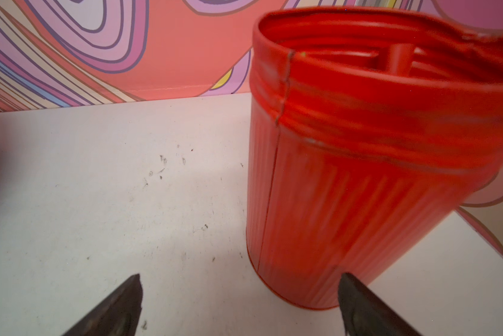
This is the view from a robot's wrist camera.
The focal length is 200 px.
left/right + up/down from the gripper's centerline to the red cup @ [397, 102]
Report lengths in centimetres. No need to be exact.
4 centimeters right and 8 centimeters up

